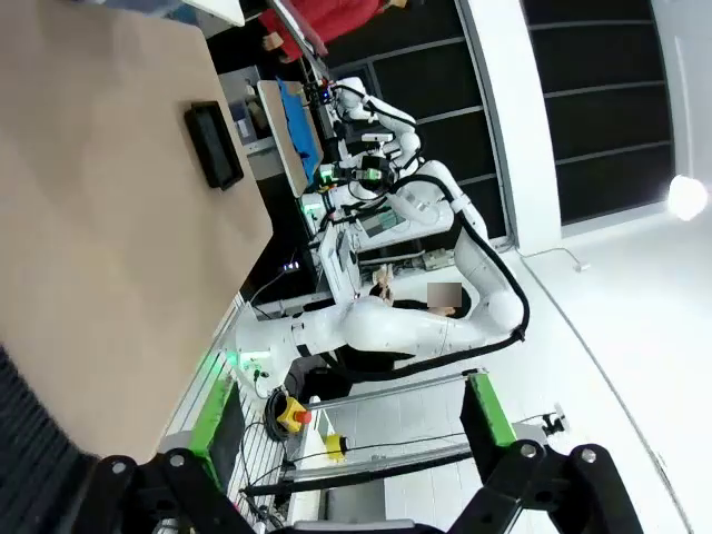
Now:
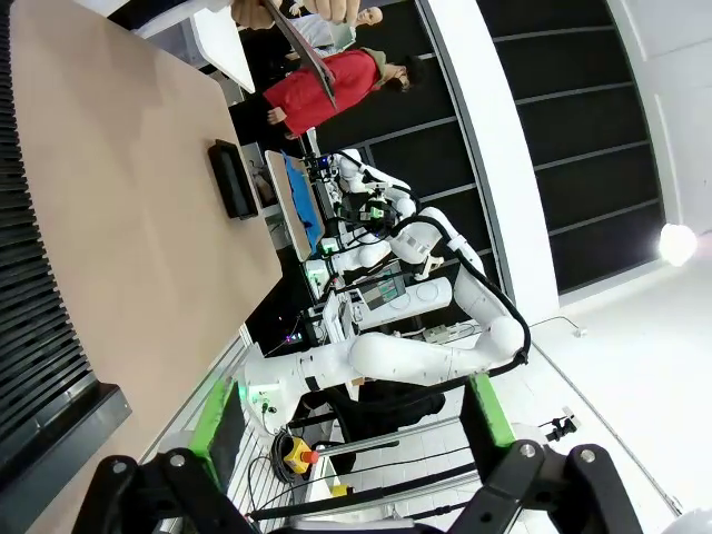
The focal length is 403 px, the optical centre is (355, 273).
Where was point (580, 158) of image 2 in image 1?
[592, 90]
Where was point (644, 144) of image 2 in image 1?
[660, 84]
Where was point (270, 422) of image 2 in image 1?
[262, 386]
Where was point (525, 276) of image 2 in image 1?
[529, 204]
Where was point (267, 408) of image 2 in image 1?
[259, 374]
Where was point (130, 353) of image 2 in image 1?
[107, 396]
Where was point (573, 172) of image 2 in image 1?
[584, 104]
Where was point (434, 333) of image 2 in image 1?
[433, 256]
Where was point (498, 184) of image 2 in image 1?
[506, 110]
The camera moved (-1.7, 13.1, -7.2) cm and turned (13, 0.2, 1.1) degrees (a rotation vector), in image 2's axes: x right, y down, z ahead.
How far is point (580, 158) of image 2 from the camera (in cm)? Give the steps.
Match in image 1: (592, 90)
Lens distortion: too large to triangulate
Depth ≈ 452.6 cm
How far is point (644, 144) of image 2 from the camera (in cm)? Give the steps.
Match in image 1: (660, 84)
Lens distortion: too large to triangulate
Depth ≈ 440.7 cm
